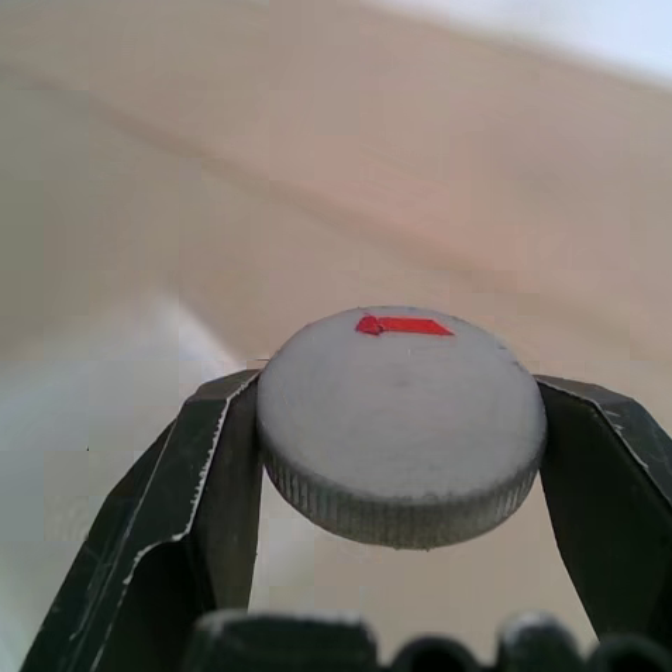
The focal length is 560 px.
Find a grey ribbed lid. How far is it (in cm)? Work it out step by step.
Pixel: (405, 423)
Opposite edges: (258, 428), (545, 428)
Apparent size = 545 - 258 = 287 px
Real size ~ 4.3 cm
Depth = focal length * real size / apparent size = 560 * 4.3 / 287 = 8.4 cm
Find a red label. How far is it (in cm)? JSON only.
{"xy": [374, 324], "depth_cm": 10.4}
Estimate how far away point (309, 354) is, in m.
0.097
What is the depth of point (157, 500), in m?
0.062
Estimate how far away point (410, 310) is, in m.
0.109
